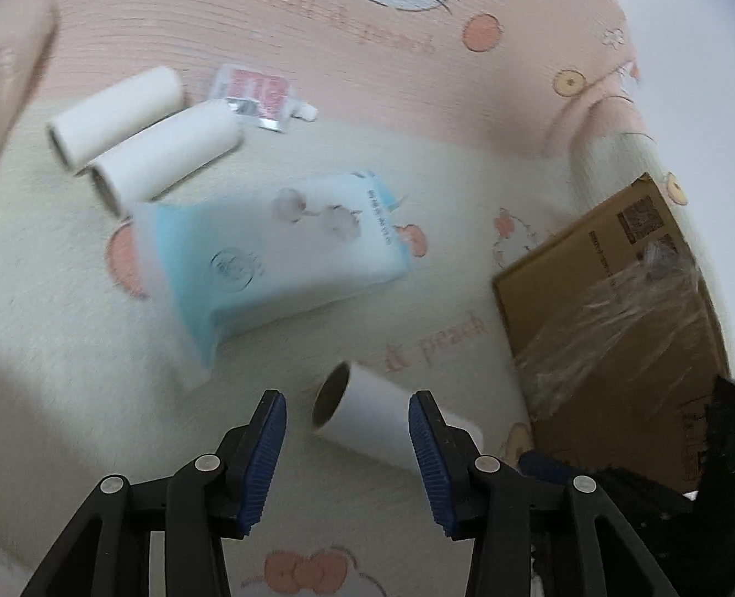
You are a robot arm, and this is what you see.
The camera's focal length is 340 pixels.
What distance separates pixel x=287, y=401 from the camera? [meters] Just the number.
0.168
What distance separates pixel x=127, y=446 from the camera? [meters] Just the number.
0.117
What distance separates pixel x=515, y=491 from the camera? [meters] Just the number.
0.064
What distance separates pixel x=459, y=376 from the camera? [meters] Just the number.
0.238
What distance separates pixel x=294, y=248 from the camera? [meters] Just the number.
0.156
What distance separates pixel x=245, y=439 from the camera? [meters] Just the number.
0.083
